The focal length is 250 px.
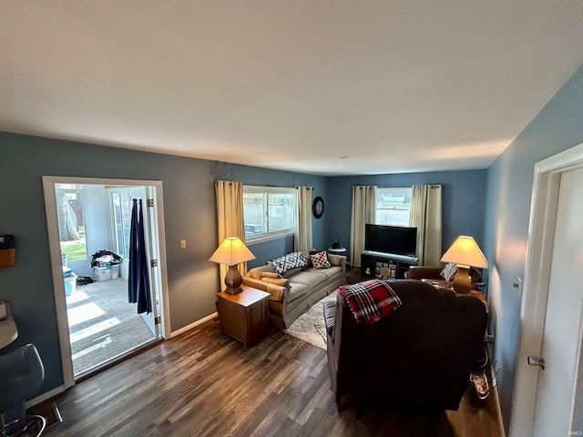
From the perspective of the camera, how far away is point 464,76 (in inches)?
43.2

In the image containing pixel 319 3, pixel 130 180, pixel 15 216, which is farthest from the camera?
pixel 130 180

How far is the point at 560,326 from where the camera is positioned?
1311mm

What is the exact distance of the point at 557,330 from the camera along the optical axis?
1347 mm

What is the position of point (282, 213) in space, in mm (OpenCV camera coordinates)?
(-183, -106, 5223)

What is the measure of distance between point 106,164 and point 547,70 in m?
3.40

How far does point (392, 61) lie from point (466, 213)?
507cm

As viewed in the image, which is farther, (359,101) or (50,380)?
(50,380)

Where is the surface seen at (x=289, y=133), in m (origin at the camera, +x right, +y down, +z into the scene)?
(-0.02, -0.73, 2.10)

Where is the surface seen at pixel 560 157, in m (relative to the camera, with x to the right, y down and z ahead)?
(1.31, -0.30, 1.20)

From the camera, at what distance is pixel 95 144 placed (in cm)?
248

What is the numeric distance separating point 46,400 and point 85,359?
23.0 inches

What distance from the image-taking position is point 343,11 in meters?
0.72

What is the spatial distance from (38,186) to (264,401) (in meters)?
2.81

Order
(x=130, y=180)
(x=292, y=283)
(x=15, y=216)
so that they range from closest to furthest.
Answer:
1. (x=15, y=216)
2. (x=130, y=180)
3. (x=292, y=283)

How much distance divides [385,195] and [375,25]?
215 inches

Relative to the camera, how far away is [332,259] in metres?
5.22

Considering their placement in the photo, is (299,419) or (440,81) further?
(299,419)

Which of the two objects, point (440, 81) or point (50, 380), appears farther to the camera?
point (50, 380)

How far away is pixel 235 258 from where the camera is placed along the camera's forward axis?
326 cm

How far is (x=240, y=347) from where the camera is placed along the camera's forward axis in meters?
3.09

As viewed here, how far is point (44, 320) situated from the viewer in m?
2.28

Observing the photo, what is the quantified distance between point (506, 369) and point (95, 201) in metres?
7.24
